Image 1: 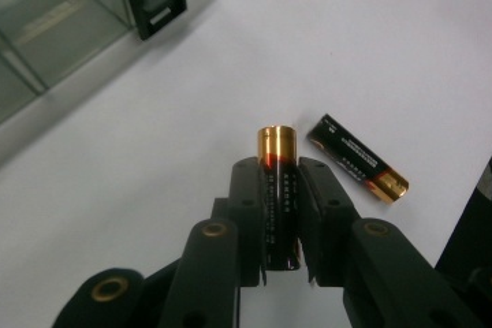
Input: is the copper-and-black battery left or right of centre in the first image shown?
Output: Right
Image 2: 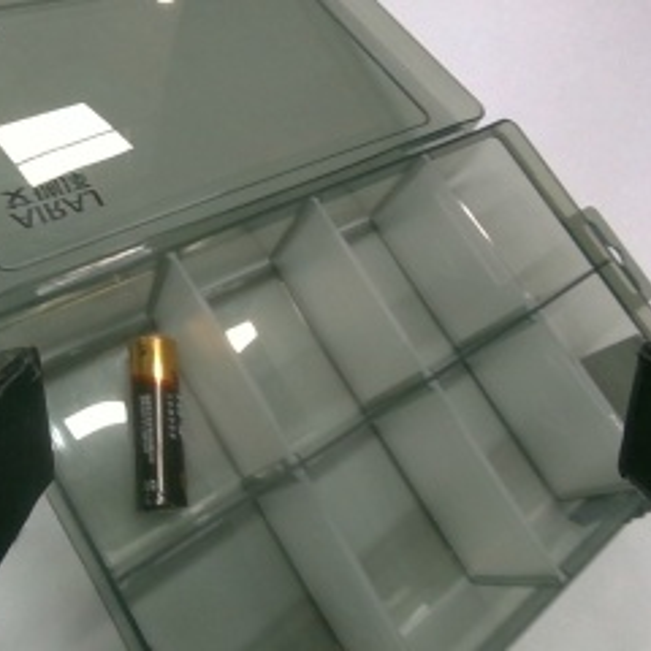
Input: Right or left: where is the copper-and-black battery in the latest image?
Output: Left
